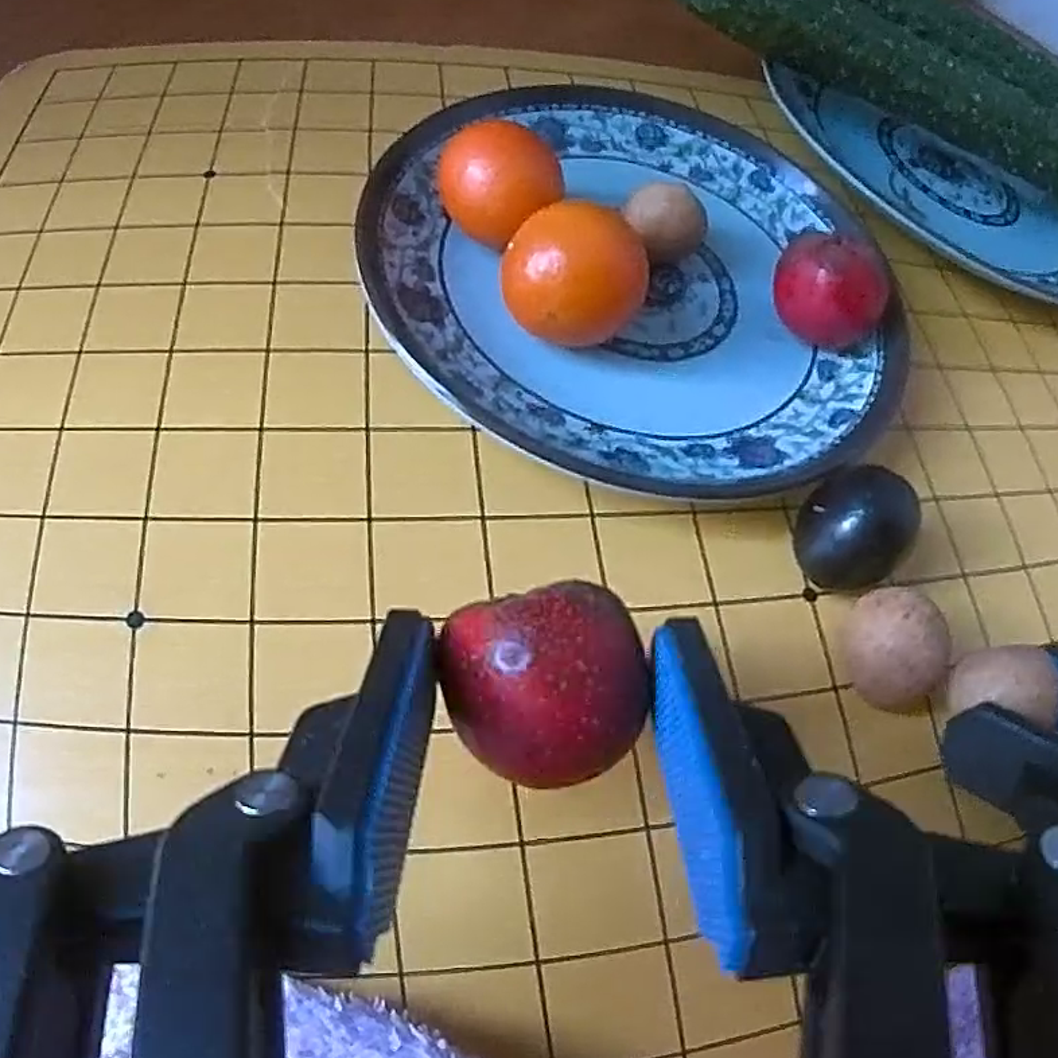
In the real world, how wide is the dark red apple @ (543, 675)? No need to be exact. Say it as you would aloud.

one inch

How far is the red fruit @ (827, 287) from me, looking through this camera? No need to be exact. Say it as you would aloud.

eight inches

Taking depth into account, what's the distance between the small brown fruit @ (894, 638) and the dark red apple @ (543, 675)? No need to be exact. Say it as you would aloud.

three inches

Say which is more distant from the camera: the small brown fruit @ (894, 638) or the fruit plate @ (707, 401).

the fruit plate

